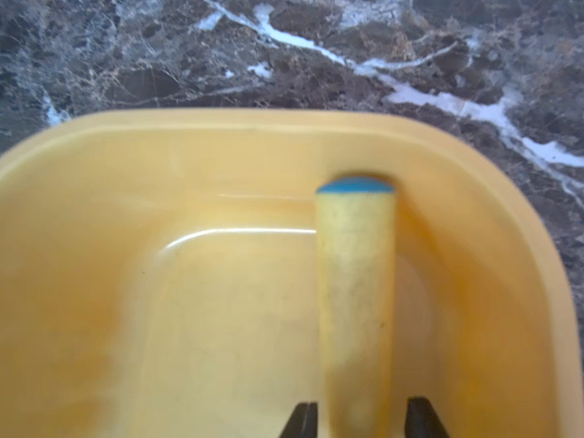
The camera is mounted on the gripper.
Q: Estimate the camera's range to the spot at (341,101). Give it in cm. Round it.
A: 16
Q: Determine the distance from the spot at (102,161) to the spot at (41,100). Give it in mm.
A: 124
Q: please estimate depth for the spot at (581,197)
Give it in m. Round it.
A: 0.12
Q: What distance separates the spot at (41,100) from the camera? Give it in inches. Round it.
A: 8
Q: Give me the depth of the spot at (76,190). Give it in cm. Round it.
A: 12
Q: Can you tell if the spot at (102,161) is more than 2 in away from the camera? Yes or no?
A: yes
